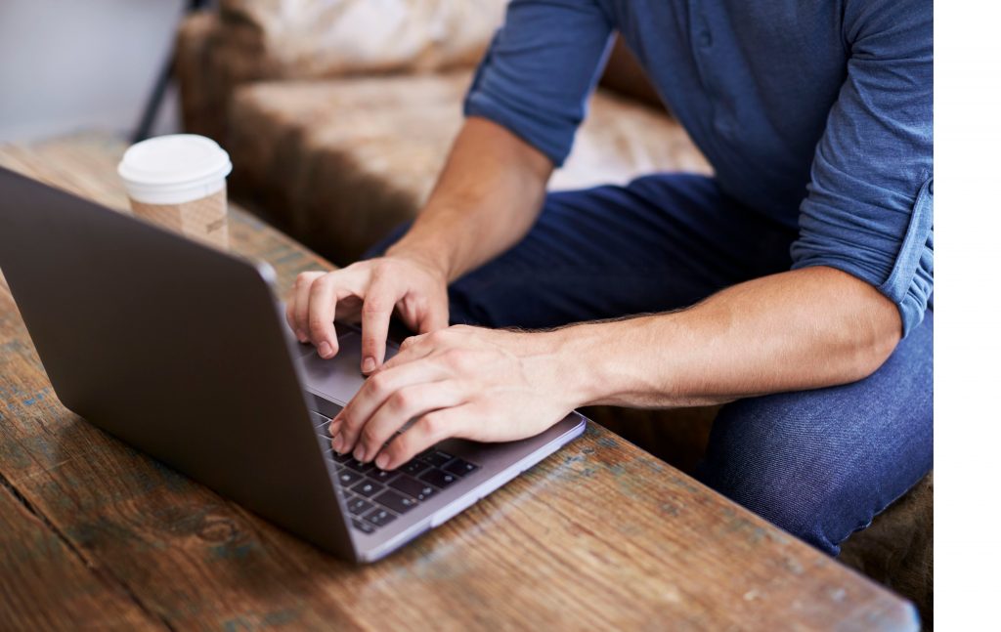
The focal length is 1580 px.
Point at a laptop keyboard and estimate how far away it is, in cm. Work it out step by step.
Pixel: (388, 487)
Edges: (336, 479), (474, 471)
Span in the image = sqrt((474 - 336)^2 + (479 - 471)^2) = 138 px
Actual span ≈ 9.2 cm
Depth = focal length * actual span / span in the image = 1580 * 9.2 / 138 = 105.3 cm
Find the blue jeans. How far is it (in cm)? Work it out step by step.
Pixel: (688, 266)
Edges: (404, 226), (908, 486)
Span in the image = sqrt((908 - 404)^2 + (486 - 226)^2) = 567 px
Actual span ≈ 53.4 cm
Depth = focal length * actual span / span in the image = 1580 * 53.4 / 567 = 148.8 cm
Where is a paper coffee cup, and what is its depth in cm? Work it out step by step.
Pixel: (179, 185)
Edges: (132, 145), (228, 230)
Span in the image = sqrt((228 - 132)^2 + (230 - 145)^2) = 128 px
Actual span ≈ 9.9 cm
Depth = focal length * actual span / span in the image = 1580 * 9.9 / 128 = 122.2 cm
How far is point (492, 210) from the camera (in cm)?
145.7
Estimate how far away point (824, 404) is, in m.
1.254
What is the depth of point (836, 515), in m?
1.240
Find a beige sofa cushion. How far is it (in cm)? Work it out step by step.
Pixel: (401, 152)
Edges: (237, 160), (689, 140)
Span in the image = sqrt((689 - 237)^2 + (160 - 140)^2) = 452 px
Actual span ≈ 59.2 cm
Depth = focal length * actual span / span in the image = 1580 * 59.2 / 452 = 206.9 cm
